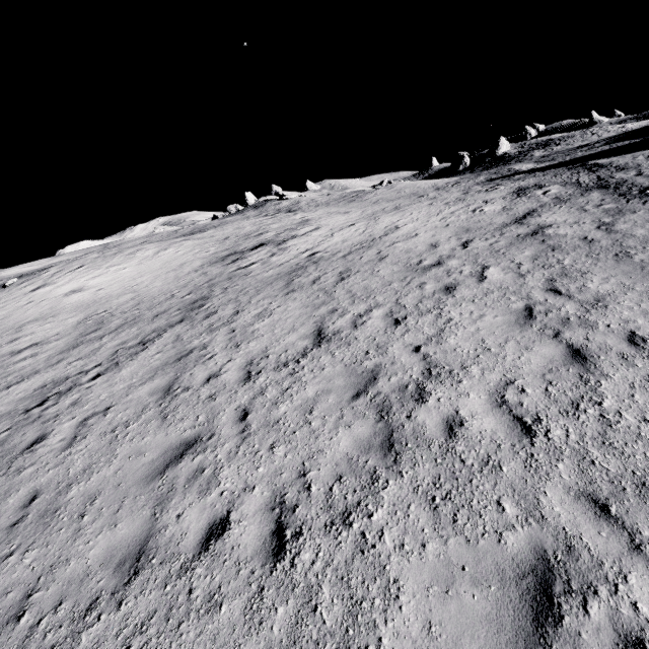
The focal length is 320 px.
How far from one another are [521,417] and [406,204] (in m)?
21.2

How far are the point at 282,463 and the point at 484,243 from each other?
11.0m

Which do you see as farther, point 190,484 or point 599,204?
point 599,204

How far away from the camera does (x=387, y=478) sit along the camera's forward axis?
4949mm

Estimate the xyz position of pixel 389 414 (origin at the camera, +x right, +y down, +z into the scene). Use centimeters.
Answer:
(122, 167, 603)

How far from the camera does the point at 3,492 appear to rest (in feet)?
21.1

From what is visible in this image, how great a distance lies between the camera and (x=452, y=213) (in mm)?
17219

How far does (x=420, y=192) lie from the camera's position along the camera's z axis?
96.9 ft

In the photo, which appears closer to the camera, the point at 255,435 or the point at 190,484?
the point at 190,484

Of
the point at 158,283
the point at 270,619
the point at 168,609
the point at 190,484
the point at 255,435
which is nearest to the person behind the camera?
the point at 270,619

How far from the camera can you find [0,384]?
1043 centimetres

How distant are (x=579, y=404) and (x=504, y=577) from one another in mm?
3164

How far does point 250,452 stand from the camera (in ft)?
19.5

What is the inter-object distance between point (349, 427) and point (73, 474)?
557 cm

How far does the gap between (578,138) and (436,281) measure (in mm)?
55474

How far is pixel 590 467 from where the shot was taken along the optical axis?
14.6 ft

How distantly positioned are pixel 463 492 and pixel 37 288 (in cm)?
2249

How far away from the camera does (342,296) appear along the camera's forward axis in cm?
1093

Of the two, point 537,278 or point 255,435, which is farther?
point 537,278

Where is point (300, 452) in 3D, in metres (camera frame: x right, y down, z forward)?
(-0.42, 2.25, 5.70)

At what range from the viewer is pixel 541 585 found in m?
3.50

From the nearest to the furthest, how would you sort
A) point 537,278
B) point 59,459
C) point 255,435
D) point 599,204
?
point 255,435 < point 59,459 < point 537,278 < point 599,204

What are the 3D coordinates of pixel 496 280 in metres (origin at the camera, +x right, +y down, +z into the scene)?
(5.06, -1.30, 9.55)
